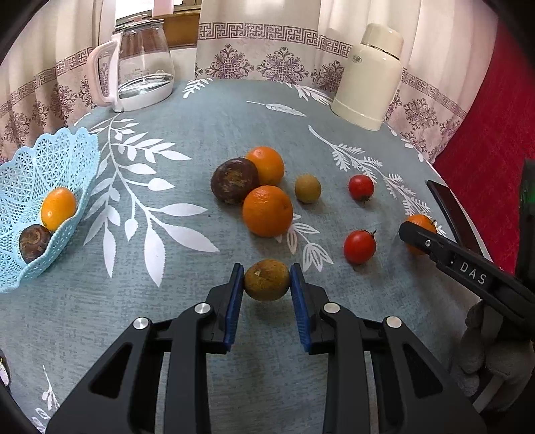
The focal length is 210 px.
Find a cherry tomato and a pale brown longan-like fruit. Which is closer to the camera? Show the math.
Cherry tomato: pixel (359, 246), depth ≈ 15.0 cm
Pale brown longan-like fruit: pixel (307, 188), depth ≈ 18.5 cm
Compare the depths: 15.0 < 18.5
Closer: cherry tomato
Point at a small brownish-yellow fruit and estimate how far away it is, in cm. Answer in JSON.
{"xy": [266, 280], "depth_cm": 10.6}
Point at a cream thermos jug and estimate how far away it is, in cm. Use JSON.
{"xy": [371, 77], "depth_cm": 29.5}
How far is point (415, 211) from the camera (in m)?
0.220
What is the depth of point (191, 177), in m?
0.197
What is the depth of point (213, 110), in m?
0.304
